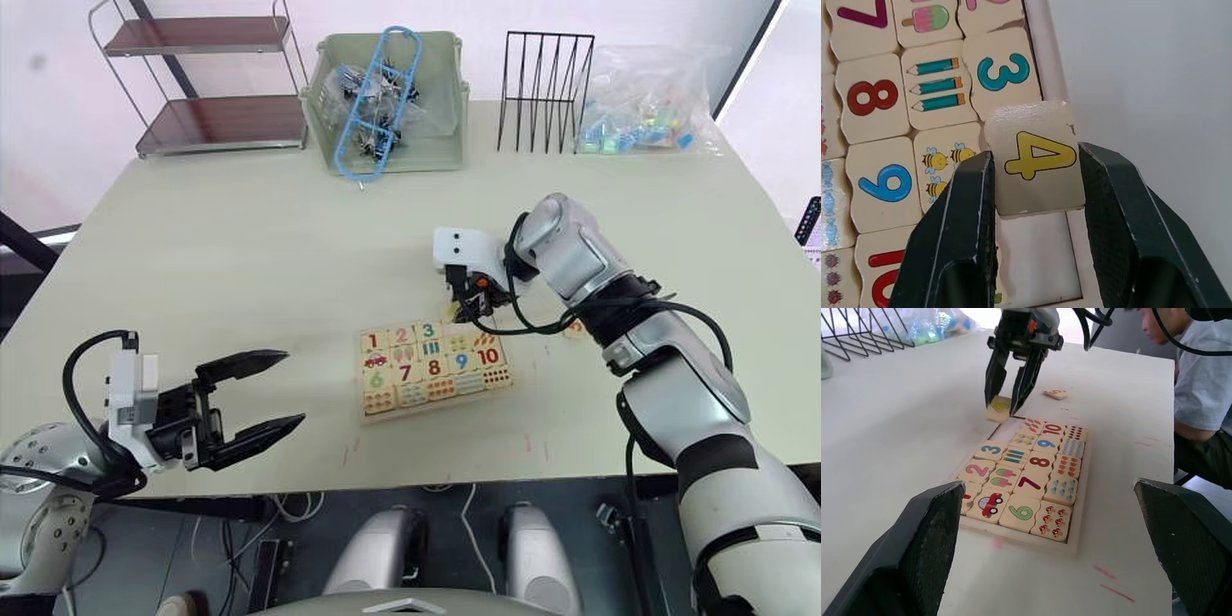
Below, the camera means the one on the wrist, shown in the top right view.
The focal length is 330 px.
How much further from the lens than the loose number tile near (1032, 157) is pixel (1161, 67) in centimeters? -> Close to 4.3 centimeters.
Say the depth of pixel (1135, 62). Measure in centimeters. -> About 13.9 centimeters from the camera.
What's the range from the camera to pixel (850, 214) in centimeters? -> Maybe 12.7 centimeters.
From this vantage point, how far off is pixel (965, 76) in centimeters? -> Depth: 13.3 centimeters.
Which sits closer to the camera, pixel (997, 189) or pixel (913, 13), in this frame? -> Pixel (997, 189) is closer.
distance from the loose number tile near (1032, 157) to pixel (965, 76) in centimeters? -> Roughly 5.6 centimeters.
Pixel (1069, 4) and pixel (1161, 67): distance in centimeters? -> I get 4.7 centimeters.
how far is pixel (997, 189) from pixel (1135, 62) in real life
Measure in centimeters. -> About 8.4 centimeters, straight-line.
